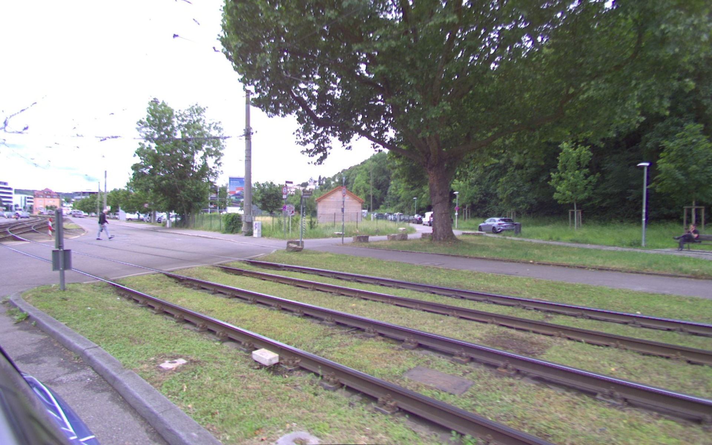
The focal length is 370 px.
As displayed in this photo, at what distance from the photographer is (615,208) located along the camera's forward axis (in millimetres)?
31257

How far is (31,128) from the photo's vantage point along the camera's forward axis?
71.4ft

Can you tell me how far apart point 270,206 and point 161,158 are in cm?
2740

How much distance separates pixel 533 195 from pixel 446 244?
84.9 ft

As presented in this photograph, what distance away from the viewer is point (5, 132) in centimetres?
2126

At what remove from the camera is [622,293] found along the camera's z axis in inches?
288

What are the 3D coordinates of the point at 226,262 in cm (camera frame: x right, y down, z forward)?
(-387, 124, 1149)

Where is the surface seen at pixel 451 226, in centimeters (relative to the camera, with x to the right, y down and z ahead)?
(515, 24, 1880)

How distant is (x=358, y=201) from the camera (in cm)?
4620

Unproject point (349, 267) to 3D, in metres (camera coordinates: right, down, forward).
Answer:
(-0.01, 1.33, 10.99)

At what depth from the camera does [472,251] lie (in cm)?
1435

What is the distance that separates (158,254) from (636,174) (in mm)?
34508

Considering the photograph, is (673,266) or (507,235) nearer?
(673,266)

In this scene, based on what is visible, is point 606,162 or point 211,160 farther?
point 211,160

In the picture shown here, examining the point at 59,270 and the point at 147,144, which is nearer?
the point at 59,270

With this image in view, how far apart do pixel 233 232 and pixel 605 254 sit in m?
23.6

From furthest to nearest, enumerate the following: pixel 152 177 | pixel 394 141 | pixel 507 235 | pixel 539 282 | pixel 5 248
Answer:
1. pixel 152 177
2. pixel 507 235
3. pixel 394 141
4. pixel 5 248
5. pixel 539 282

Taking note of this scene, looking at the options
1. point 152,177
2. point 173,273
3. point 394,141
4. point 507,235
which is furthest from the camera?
point 152,177

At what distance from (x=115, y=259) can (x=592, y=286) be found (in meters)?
12.6

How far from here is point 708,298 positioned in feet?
22.2

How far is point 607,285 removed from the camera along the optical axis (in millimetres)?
8090

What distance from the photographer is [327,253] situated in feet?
46.9

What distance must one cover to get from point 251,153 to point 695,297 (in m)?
26.7
